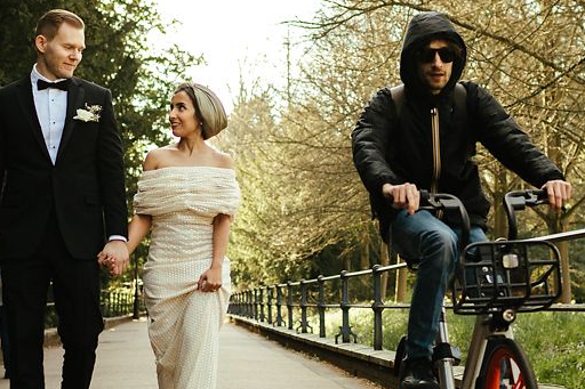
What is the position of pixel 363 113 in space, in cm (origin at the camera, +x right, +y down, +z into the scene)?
(33, -37, 552)

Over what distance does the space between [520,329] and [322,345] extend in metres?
4.07

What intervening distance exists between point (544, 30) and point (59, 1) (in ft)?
23.6

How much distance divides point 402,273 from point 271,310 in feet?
16.7

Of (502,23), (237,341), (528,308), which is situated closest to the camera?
(528,308)

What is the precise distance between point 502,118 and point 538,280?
3.99 feet

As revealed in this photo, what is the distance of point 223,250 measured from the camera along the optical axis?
636 centimetres

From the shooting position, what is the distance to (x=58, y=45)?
612 centimetres

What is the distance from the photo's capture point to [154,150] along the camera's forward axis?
21.7ft

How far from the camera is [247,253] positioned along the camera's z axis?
155 feet

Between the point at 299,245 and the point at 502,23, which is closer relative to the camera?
the point at 502,23

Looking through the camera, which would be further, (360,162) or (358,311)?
(358,311)

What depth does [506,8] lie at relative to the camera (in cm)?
1548

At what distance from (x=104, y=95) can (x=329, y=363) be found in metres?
10.7

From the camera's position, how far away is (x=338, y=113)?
24383 millimetres

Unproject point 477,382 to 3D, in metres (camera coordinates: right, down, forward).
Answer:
(0.78, 0.80, 5.04)

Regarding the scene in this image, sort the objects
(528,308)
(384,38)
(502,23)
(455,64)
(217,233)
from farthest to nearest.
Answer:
(384,38)
(502,23)
(217,233)
(455,64)
(528,308)

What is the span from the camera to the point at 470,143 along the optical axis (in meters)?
5.59

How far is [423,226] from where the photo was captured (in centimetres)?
513

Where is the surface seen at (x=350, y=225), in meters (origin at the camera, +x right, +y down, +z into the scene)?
(1.49, 0.80, 31.13)

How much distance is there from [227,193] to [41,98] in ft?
3.58

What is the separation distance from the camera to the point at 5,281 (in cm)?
605
